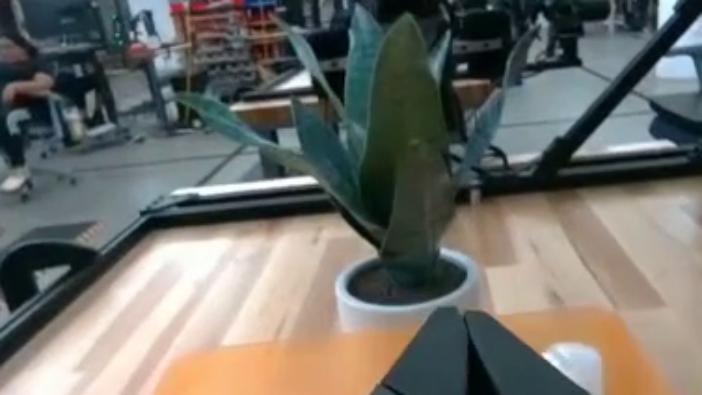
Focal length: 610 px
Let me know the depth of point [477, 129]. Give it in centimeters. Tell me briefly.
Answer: Roughly 38.3 centimetres from the viewpoint.
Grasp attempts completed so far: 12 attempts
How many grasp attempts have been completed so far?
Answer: 12 attempts
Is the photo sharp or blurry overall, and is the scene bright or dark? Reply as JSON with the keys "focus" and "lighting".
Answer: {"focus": "blurry", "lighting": "bright"}
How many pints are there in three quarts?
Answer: 6 pints
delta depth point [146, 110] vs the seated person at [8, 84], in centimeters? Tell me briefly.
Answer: About 93.9 centimetres further away.
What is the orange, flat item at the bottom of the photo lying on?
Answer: The wooden tabletop
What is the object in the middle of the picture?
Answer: It is a potted plant with long, pointed green leaves.
